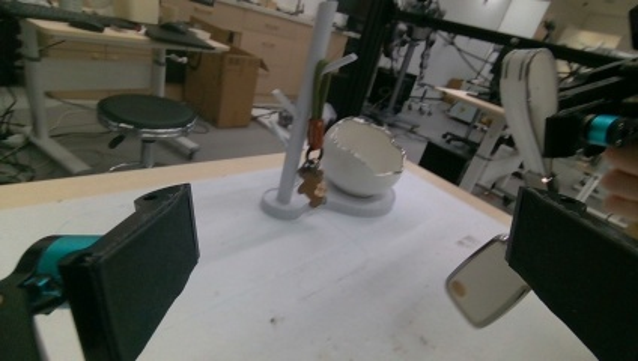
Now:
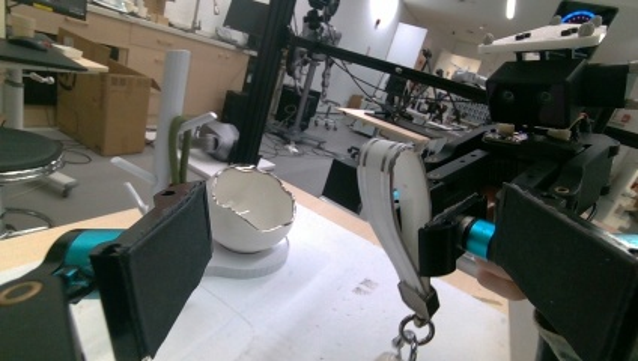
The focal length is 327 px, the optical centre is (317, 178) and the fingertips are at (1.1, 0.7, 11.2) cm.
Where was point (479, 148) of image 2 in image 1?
[615, 75]
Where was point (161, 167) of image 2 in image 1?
[304, 104]
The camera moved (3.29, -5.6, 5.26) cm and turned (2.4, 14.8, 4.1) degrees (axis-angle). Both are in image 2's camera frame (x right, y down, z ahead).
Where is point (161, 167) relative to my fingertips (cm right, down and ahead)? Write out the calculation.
Same point in image 1: (304, 104)
Lens distortion: small
Corrected for the turn = (304, 104) rotated by (-2.4, -14.8, -4.1) degrees = (212, 119)
Shift in x = 212 - 161 = 51 px
Pixels from centre = 212 - 317 = -105 px
Depth = (focal length * move right - pixels from centre * move ahead) / shift = (327 * 3.29 - (-105) * 5.26) / 51 = (1075.83 - (-552.3)) / 51 = 1628.13 / 51 = 31.9 cm
Right of the camera = (x - centre x) * depth / focal length = (161 - 317) * 31.9 / 327 = -15.2 cm
Down from the camera = (y - centre y) * depth / focal length = (167 - 178) * 31.9 / 327 = -1.1 cm
Offset = (right, down, depth) - fingertips = (-15.2, -1.1, 31.9) - (1.1, 0.7, 11.2) = (-16.3, -1.8, 20.7) cm
Would the fingertips close on that exact spot? no
